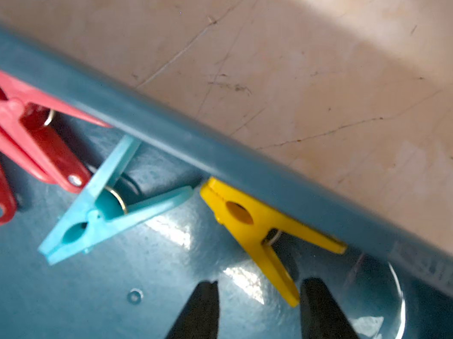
1. If a vertical line swept across the image from left to right, which would it hit last: the yellow clothespin at (x=261, y=229) or the blue clothespin at (x=104, y=206)?
the yellow clothespin
2. Would tapping the blue clothespin at (x=104, y=206) from the right move it closer to the middle of the image?
no
